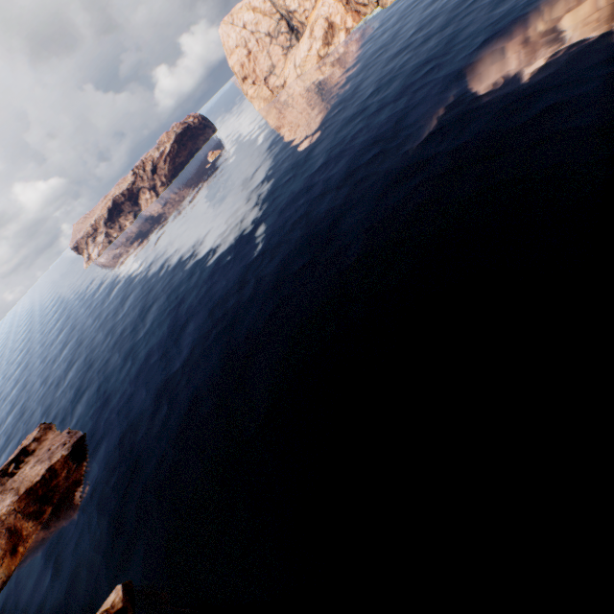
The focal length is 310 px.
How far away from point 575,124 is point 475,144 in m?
8.12

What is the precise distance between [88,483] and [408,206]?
51372 millimetres

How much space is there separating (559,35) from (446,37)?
2474 cm

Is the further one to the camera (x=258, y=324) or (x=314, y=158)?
(x=314, y=158)

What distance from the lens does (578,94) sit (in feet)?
91.0

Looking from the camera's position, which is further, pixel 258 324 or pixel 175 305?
pixel 175 305

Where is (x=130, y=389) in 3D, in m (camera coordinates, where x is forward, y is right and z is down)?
(47.44, -27.20, 12.67)

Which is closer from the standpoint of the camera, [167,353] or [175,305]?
[167,353]

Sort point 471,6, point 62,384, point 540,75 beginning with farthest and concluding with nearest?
point 62,384 → point 471,6 → point 540,75

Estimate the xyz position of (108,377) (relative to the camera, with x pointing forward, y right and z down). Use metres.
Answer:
(55.47, -35.79, 12.74)

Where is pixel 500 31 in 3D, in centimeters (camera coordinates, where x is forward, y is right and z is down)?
(4284, 2698, -3849)

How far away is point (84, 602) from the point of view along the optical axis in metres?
27.9

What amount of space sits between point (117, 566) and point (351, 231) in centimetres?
4066

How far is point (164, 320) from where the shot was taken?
55062 mm

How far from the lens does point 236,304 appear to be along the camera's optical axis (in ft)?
141

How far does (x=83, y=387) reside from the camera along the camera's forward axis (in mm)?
60250

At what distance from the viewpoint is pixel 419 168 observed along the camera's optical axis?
117 feet

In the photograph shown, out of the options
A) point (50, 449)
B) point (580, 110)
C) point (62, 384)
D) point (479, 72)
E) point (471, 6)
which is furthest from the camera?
point (62, 384)

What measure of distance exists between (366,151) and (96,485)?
190 feet

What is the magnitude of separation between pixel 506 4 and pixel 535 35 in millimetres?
16543

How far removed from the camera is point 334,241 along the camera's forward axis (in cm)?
3750

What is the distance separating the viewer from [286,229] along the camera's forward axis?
4697 centimetres

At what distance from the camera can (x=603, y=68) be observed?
27.7 meters
